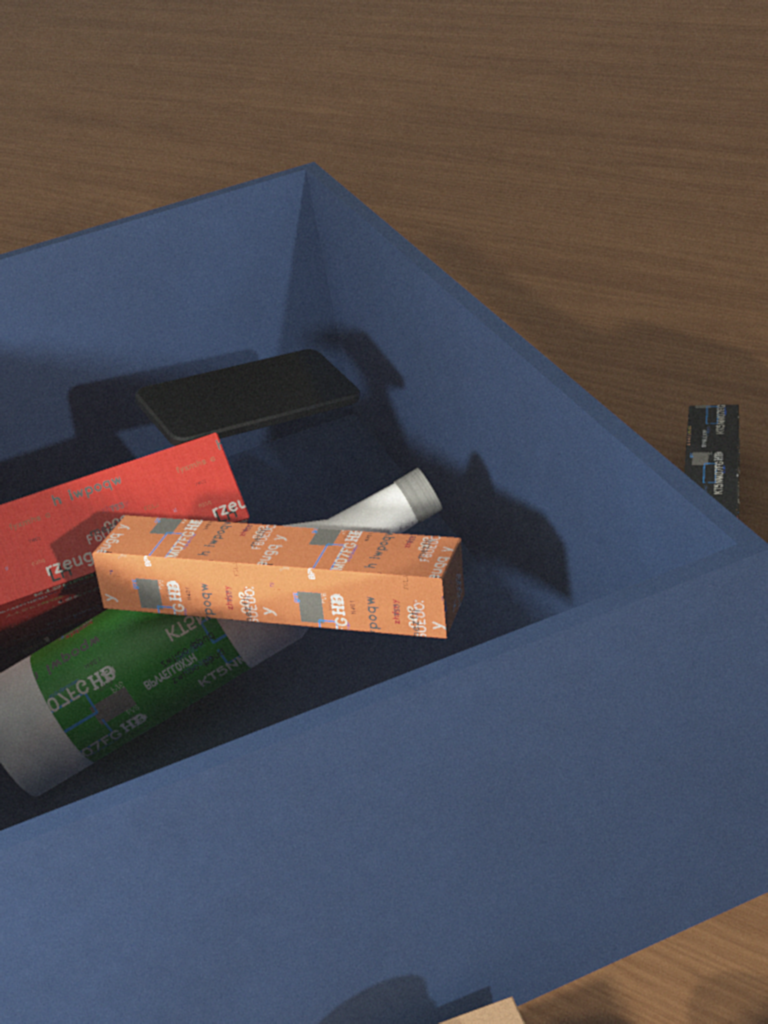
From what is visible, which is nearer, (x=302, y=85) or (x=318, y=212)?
(x=318, y=212)

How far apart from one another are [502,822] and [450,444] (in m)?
0.385

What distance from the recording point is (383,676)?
92.3 centimetres

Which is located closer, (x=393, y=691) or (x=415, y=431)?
(x=393, y=691)

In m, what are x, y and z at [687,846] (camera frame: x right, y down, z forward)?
(0.148, 0.163, 0.696)

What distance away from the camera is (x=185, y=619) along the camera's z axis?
2.761ft

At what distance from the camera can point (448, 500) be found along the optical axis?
1027 mm

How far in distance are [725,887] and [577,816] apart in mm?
120

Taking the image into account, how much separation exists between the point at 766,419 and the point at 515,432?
34.1 cm

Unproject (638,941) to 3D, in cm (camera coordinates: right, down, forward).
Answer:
(12.8, 21.6, 71.8)

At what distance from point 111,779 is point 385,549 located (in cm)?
24.2

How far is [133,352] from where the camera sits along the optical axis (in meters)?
1.106

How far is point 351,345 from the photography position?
1.138 m

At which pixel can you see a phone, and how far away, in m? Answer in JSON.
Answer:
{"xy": [246, 396], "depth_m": 0.966}

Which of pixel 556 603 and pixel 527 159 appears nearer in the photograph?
pixel 556 603

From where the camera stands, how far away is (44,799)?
2.880ft

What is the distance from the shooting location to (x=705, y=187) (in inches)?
58.47

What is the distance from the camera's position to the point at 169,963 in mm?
602
